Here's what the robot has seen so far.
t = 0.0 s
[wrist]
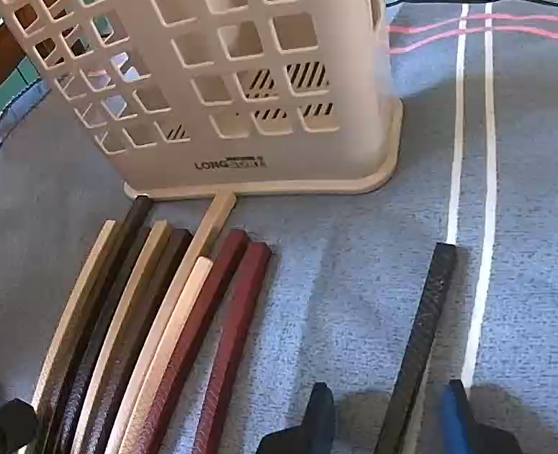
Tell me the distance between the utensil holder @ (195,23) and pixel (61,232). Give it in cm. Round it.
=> 14 centimetres
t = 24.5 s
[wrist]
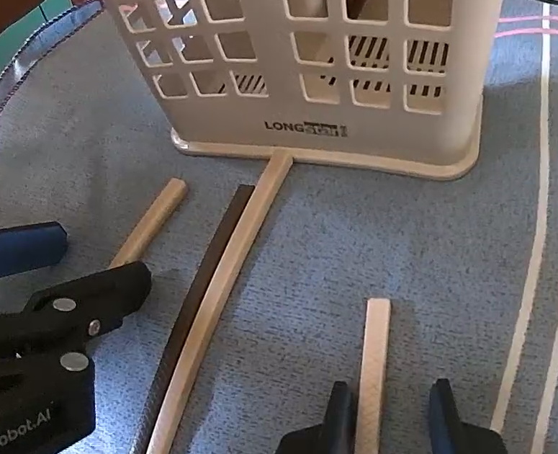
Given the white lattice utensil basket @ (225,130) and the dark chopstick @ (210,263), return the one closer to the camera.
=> the dark chopstick
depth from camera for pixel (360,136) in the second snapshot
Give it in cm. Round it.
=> 16 centimetres
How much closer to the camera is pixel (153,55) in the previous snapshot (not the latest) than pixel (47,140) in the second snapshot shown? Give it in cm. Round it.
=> 7 centimetres
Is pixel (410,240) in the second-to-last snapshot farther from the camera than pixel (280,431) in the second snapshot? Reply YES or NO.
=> YES
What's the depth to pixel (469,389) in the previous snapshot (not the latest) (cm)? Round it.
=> 11 centimetres
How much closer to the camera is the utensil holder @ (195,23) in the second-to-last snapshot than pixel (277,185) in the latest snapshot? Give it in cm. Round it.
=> 4 centimetres
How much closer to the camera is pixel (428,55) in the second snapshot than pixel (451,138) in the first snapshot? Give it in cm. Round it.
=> 4 centimetres
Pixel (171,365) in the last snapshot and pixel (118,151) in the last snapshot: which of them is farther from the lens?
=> pixel (118,151) in the last snapshot
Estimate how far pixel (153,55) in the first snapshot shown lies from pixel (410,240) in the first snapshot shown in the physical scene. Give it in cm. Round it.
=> 11 centimetres
